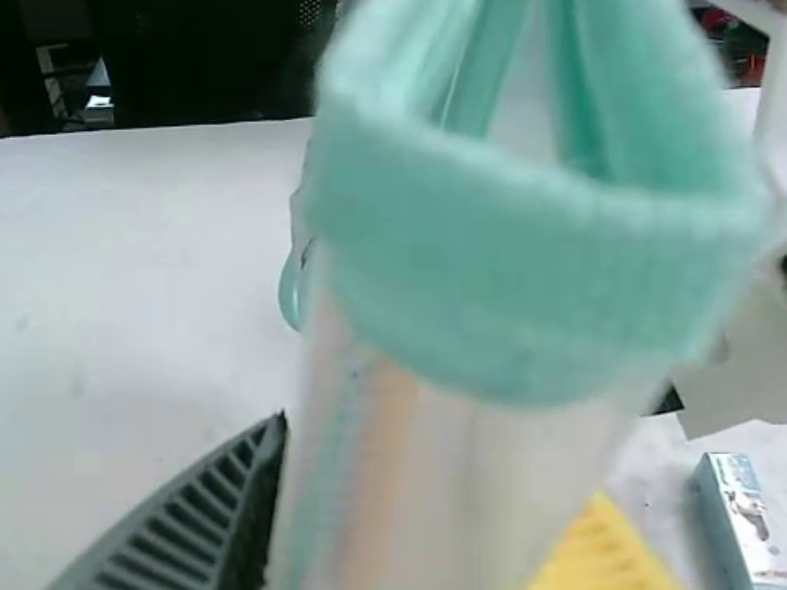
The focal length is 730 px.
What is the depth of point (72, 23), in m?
1.58
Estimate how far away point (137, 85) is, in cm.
63.1
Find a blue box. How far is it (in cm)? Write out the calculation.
Pixel: (743, 534)
Edge pixels: (705, 552), (768, 529)
Size in the image = √((768 − 705)² + (552 − 529)²) = 67 px
Real size ≈ 2.2 cm
Distance = focal length × real size ÷ size in the image = 730 × 2.2 ÷ 67 = 24.0 cm
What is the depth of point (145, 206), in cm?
39.0
